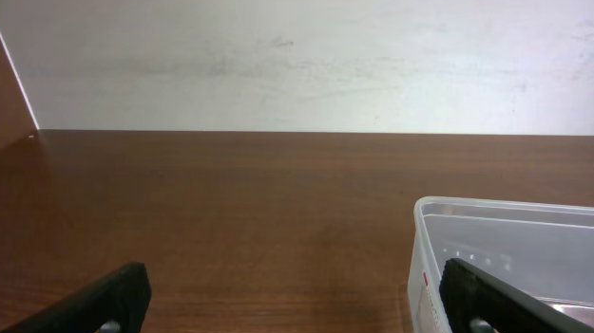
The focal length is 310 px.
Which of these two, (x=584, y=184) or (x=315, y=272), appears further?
(x=584, y=184)

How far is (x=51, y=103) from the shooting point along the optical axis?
2.059 ft

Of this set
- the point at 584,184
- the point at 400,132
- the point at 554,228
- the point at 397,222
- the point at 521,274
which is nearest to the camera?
the point at 554,228

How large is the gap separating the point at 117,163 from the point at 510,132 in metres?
0.747

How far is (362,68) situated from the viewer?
1.881ft

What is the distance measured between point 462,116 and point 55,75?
31.69 inches

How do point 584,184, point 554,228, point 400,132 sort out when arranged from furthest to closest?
point 400,132 > point 584,184 > point 554,228

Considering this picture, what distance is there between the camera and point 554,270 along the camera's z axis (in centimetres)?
27.5

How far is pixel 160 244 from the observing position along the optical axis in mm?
352

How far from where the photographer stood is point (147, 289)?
0.096 metres

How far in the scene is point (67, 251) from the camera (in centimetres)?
34.0

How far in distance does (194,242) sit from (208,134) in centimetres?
31.7

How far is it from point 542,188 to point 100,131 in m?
0.805

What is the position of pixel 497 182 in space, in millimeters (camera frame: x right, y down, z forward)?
(307, 25, 468)

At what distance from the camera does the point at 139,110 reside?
627 millimetres

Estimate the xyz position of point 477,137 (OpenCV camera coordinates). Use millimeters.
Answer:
(364, -59, 617)

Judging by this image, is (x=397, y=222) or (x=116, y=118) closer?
(x=397, y=222)

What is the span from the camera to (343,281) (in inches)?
12.08

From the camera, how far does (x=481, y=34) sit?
0.538 meters

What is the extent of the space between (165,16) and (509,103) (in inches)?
26.11

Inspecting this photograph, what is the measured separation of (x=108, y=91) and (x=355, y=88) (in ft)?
1.602

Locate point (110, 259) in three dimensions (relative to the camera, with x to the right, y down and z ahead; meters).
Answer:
(-0.201, 0.100, 0.330)
